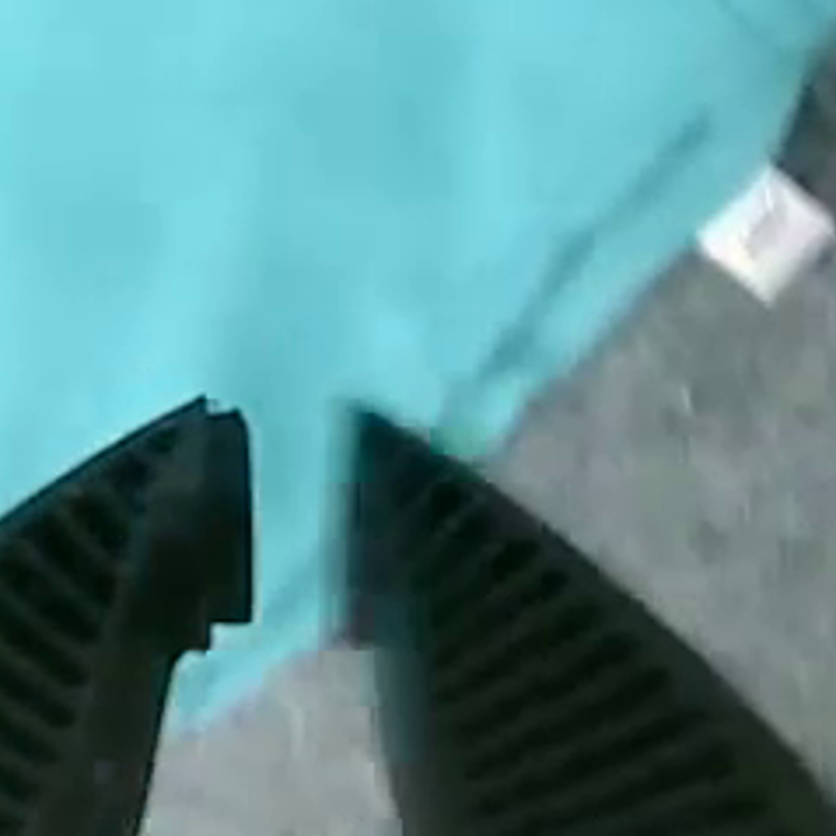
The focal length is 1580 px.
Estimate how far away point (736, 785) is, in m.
0.091
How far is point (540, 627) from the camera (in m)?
0.106
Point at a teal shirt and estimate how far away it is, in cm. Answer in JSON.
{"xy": [134, 15], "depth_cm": 20.1}
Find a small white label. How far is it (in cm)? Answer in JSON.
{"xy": [767, 236], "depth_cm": 20.6}
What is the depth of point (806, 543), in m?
0.225
